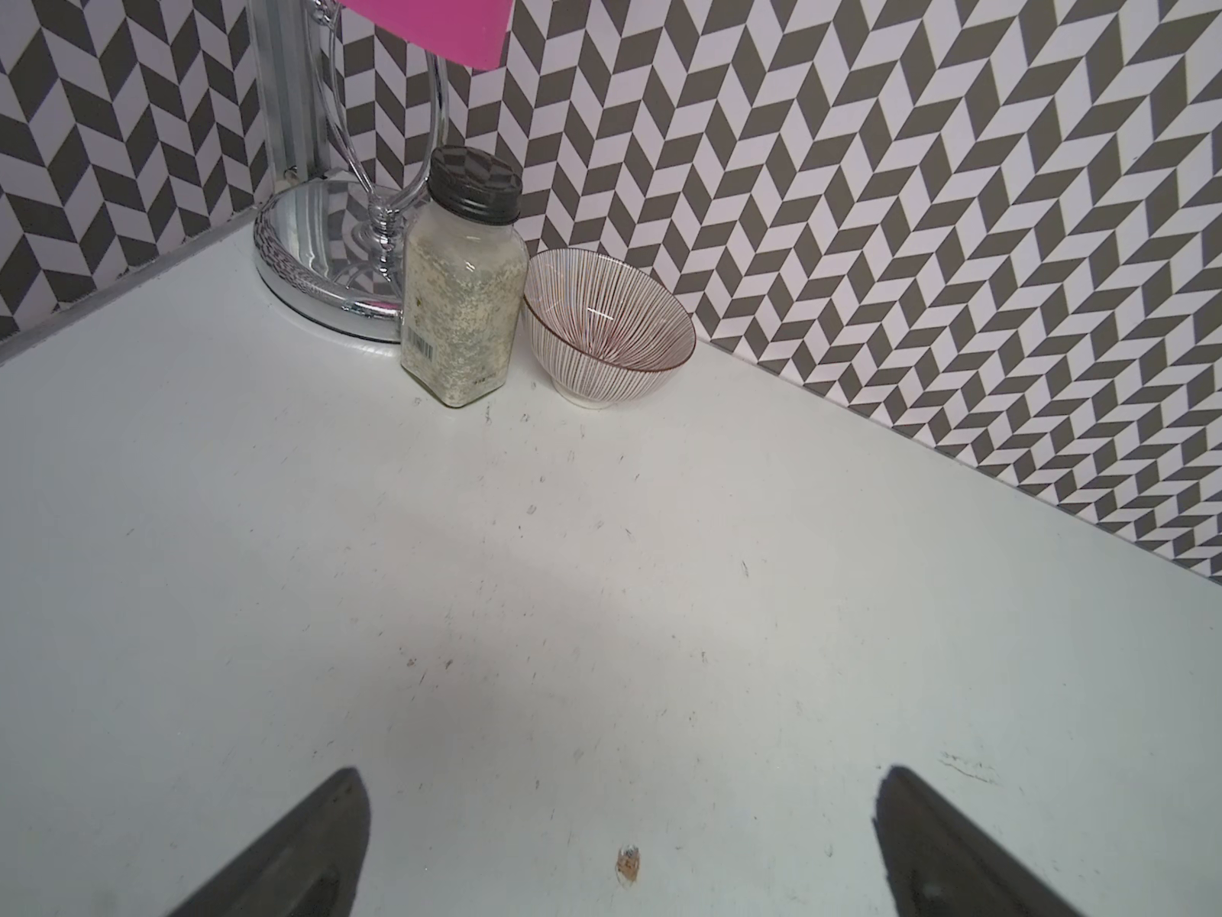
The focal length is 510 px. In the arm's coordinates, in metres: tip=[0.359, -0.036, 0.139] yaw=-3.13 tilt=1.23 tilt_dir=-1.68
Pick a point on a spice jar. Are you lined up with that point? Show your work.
Spice jar: pixel (464, 310)
Where the gripper would land, going straight down: (496, 902)
Offset right in the image ≈ -0.059 m
Offset up in the image ≈ 0.219 m
Image right, in the arm's axes = (cos(yaw), sin(yaw)) = (cos(-3.13), sin(-3.13)) = (-1.000, -0.012)
Image up, in the arm's axes = (-sin(yaw), cos(yaw)) = (0.012, -1.000)
Move = offset right * image right + offset up * image up = -0.059 * (-1.000, -0.012) + 0.219 * (0.012, -1.000) = (0.062, -0.218) m
Goal = tip + move = (0.359, -0.036) + (0.062, -0.218) = (0.421, -0.254) m
Length of the move = sqrt(0.062^2 + (-0.218)^2) = 0.227 m
Lined up (within 0.02 m)? 0.227 >= 0.02, so no
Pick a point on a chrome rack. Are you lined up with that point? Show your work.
Chrome rack: pixel (331, 262)
Where the gripper would land, going straight down: (496, 902)
Offset right in the image ≈ -0.151 m
Offset up in the image ≈ 0.296 m
Image right, in the arm's axes = (cos(yaw), sin(yaw)) = (cos(-3.13), sin(-3.13)) = (-1.000, -0.012)
Image up, in the arm's axes = (-sin(yaw), cos(yaw)) = (0.012, -1.000)
Move = offset right * image right + offset up * image up = -0.151 * (-1.000, -0.012) + 0.296 * (0.012, -1.000) = (0.155, -0.294) m
Goal = tip + move = (0.359, -0.036) + (0.155, -0.294) = (0.514, -0.330) m
Length of the move = sqrt(0.155^2 + (-0.294)^2) = 0.332 m
Lined up (within 0.02 m)? 0.332 >= 0.02, so no
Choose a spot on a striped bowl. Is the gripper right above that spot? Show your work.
Striped bowl: pixel (607, 333)
Where the gripper would land, going straight down: (496, 902)
Offset right in the image ≈ 0.031 m
Offset up in the image ≈ 0.307 m
Image right, in the arm's axes = (cos(yaw), sin(yaw)) = (cos(-3.13), sin(-3.13)) = (-1.000, -0.012)
Image up, in the arm's axes = (-sin(yaw), cos(yaw)) = (0.012, -1.000)
Move = offset right * image right + offset up * image up = 0.031 * (-1.000, -0.012) + 0.307 * (0.012, -1.000) = (-0.027, -0.307) m
Goal = tip + move = (0.359, -0.036) + (-0.027, -0.307) = (0.332, -0.343) m
Length of the move = sqrt((-0.027)^2 + (-0.307)^2) = 0.308 m
Lined up (within 0.02 m)? 0.308 >= 0.02, so no
